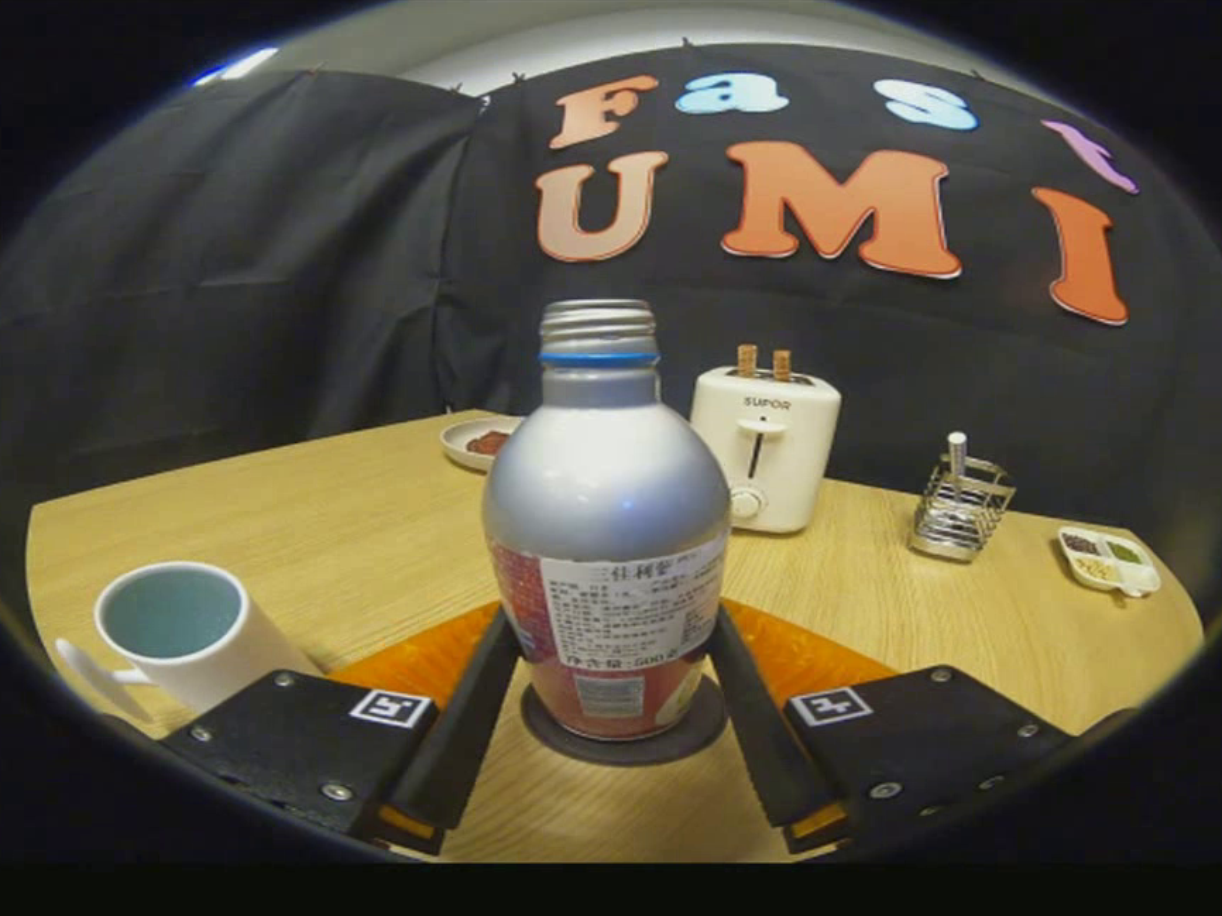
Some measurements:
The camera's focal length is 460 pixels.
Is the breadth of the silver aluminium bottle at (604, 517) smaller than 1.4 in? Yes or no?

no

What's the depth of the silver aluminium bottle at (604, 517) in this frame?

96 mm

